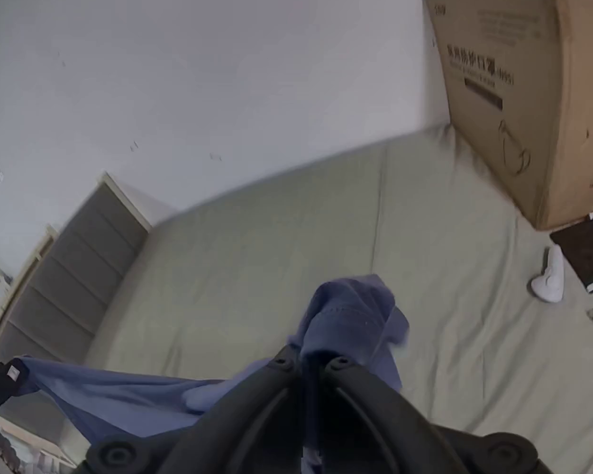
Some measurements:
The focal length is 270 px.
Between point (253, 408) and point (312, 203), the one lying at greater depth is point (312, 203).
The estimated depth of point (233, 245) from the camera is 84.2 centimetres.
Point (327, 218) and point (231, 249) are 31.9 centimetres apart.
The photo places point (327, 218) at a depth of 74.6 centimetres.
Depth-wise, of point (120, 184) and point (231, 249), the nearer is point (231, 249).
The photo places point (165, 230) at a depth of 119.0 centimetres.
